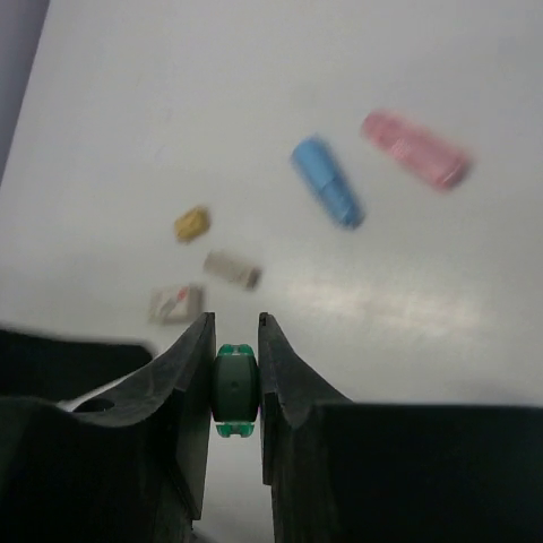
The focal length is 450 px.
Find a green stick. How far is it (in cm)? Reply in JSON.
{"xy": [236, 387], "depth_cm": 12.1}
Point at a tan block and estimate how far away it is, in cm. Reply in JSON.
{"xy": [191, 223], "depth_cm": 41.8}
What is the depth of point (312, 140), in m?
0.35
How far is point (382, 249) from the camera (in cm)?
31.5
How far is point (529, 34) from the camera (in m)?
0.28
